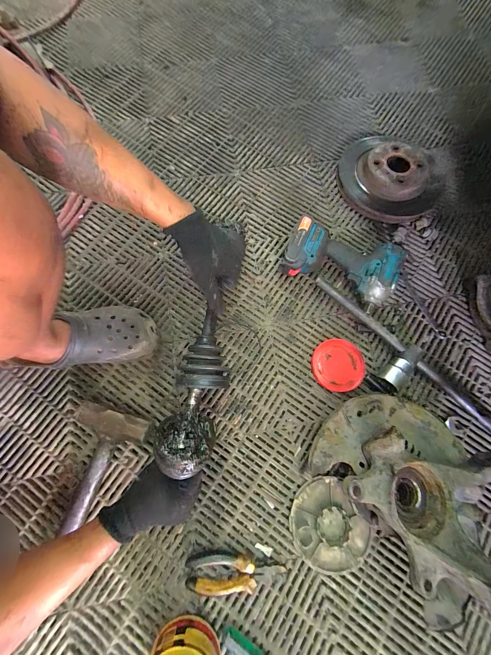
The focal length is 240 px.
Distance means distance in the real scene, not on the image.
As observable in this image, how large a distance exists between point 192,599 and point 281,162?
2.918ft

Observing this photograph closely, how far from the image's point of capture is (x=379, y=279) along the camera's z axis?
18.45 inches

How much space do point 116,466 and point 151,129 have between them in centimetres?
77.1

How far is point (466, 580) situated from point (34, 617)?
47.8 cm

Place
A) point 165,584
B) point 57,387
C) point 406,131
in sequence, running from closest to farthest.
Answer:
point 165,584
point 57,387
point 406,131

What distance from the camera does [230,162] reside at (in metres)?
0.602

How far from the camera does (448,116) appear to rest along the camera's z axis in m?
0.621

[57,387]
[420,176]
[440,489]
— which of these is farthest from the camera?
[420,176]

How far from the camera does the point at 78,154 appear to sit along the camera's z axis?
24.8cm

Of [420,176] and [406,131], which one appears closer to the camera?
[420,176]

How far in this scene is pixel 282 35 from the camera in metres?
0.666

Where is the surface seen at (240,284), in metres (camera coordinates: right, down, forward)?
(-0.012, -0.093, 0.530)

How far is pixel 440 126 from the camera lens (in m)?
0.617

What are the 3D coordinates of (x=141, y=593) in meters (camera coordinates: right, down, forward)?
(-0.165, 0.423, 0.385)

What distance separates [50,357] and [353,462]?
19.77 inches

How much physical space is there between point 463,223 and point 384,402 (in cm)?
48.8

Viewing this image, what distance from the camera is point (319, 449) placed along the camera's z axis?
367mm

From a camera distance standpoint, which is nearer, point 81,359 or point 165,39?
point 81,359

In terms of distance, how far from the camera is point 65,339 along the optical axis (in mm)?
414

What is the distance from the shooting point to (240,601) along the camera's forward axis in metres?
0.387

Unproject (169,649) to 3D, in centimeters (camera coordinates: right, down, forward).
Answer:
(-10.3, 43.6, 32.8)

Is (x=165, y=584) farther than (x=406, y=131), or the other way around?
(x=406, y=131)

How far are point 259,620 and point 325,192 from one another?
2.712 feet
